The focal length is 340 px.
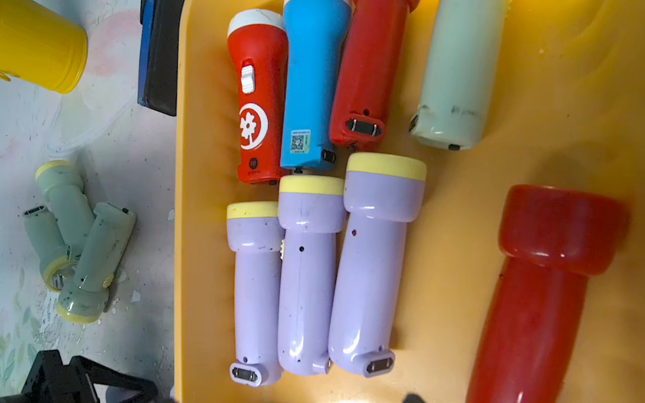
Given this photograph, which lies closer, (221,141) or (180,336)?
(180,336)

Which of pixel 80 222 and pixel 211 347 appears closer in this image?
pixel 211 347

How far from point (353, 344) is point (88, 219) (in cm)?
34.1

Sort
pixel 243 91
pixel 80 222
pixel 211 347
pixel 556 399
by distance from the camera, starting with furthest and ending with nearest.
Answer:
pixel 80 222 > pixel 243 91 > pixel 211 347 > pixel 556 399

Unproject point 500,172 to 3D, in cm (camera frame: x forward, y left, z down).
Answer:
(21.8, -10.2, -1.6)

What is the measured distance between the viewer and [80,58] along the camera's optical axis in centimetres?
43.3

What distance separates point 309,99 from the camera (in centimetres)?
24.2

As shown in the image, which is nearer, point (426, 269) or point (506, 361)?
point (506, 361)

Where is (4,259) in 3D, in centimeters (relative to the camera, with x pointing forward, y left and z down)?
(49.4, 51.6, 8.8)

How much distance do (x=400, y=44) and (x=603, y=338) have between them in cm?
18.5

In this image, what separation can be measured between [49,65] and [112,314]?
0.31 metres

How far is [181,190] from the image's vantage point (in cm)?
23.3

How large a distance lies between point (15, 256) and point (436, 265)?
23.96 inches

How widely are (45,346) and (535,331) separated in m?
0.55

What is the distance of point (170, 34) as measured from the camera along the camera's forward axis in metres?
0.33

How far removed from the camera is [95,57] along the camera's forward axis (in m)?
0.43

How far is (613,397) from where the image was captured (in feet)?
0.59

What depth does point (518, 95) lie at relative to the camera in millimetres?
219

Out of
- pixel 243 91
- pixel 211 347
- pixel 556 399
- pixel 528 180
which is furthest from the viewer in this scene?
pixel 243 91

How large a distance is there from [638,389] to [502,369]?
0.06 meters

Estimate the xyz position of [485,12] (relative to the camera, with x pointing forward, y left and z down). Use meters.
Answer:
(0.199, -0.085, -0.093)

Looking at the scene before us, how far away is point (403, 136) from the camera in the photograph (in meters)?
0.24

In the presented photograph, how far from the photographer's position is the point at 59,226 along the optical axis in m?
0.36
